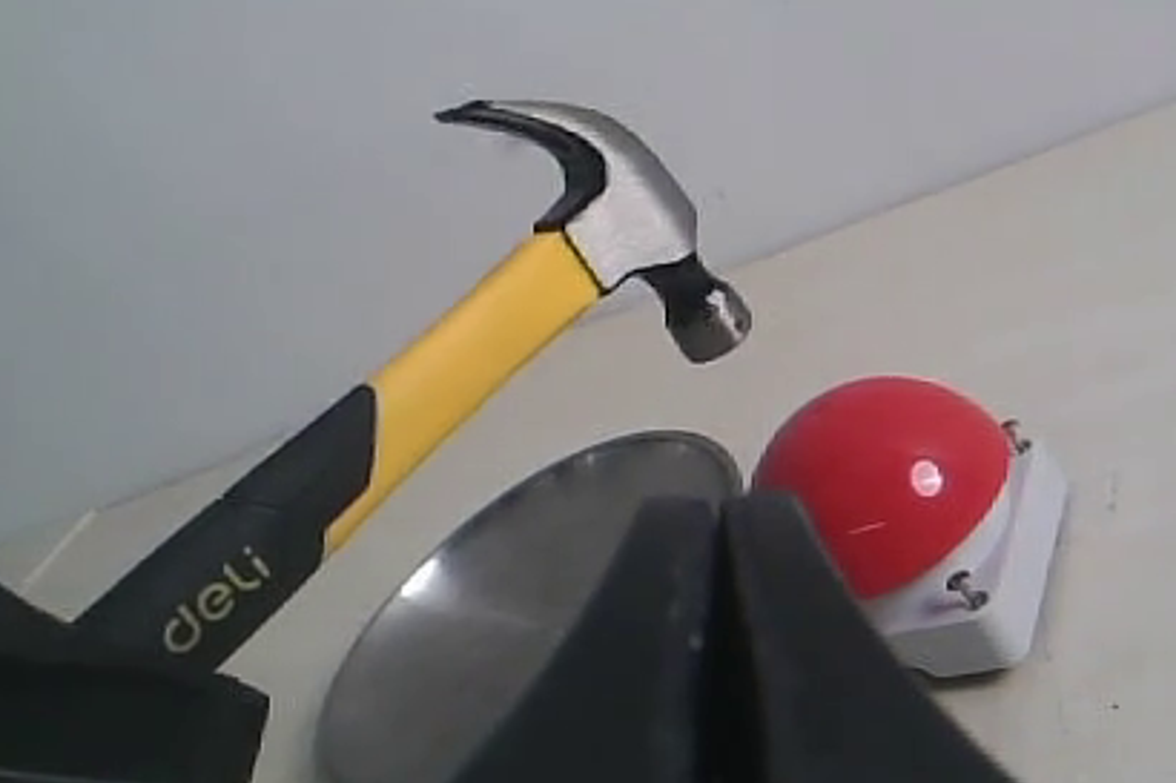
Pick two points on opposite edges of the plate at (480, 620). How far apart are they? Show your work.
True span ≈ 19.4 cm
Opposite edges: (329, 778), (679, 431)
Span in the image = √((679 − 329)² + (778 − 431)²) = 493 px
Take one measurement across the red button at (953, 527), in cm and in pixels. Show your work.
True span ≈ 9.4 cm
Opposite edges: (836, 384), (1036, 628)
Span in the image = √((1036 − 836)² + (628 − 384)²) = 315 px
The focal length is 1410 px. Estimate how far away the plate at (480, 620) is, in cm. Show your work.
Distance from the camera = focal length × true span ÷ span in the image = 1410 × 19.4 ÷ 493 = 55.5 cm
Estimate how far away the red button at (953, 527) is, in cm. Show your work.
Distance from the camera = focal length × true span ÷ span in the image = 1410 × 9.4 ÷ 315 = 42.1 cm
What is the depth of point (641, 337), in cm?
77.0
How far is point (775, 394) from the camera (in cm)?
63.5
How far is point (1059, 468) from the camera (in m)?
0.487
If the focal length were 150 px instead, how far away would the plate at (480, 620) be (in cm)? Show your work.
Distance from the camera = focal length × true span ÷ span in the image = 150 × 19.4 ÷ 493 = 5.9 cm
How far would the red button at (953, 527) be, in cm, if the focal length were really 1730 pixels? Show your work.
Distance from the camera = focal length × true span ÷ span in the image = 1730 × 9.4 ÷ 315 = 51.6 cm
